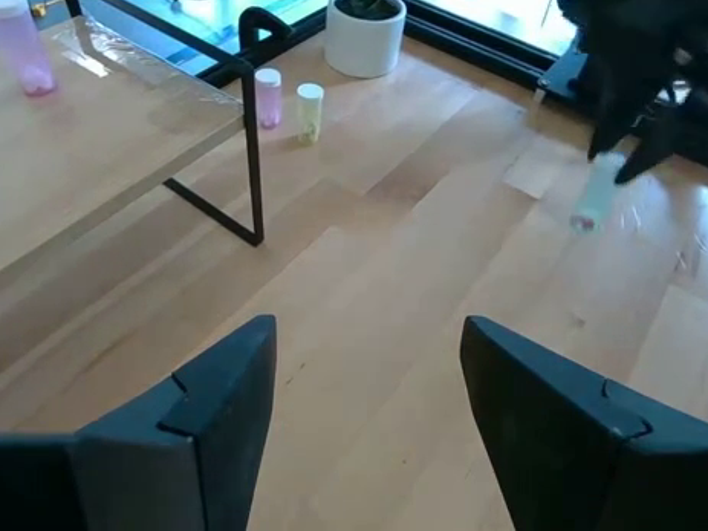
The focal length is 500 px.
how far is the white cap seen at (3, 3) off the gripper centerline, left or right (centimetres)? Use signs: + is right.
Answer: -20.6
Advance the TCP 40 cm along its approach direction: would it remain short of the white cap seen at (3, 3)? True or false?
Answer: false
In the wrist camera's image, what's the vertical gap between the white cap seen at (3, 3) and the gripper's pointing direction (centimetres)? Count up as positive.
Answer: 10.1
